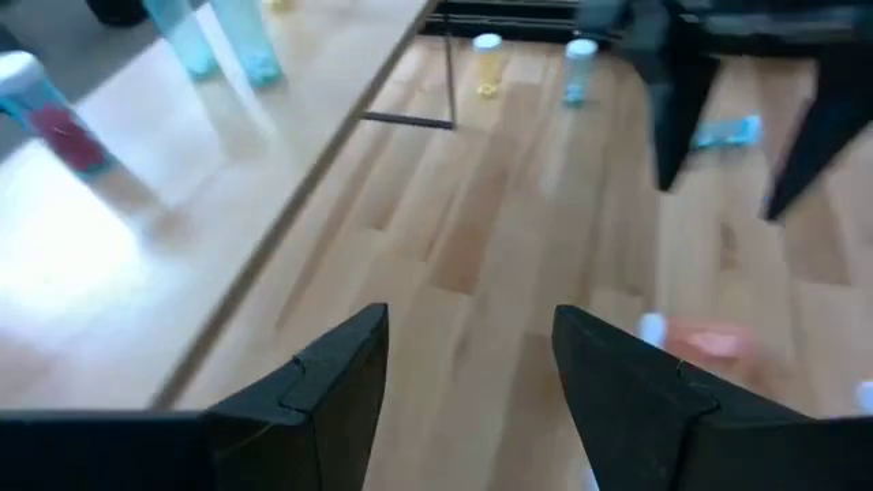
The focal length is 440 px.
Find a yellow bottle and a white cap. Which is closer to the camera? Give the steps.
Yellow bottle: pixel (486, 42), depth ≈ 45.0 cm
White cap: pixel (29, 75), depth ≈ 20.6 cm
Compare the depths: 20.6 < 45.0
Answer: white cap
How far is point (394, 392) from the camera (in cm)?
30.1
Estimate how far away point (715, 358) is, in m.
0.29
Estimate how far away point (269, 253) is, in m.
0.21
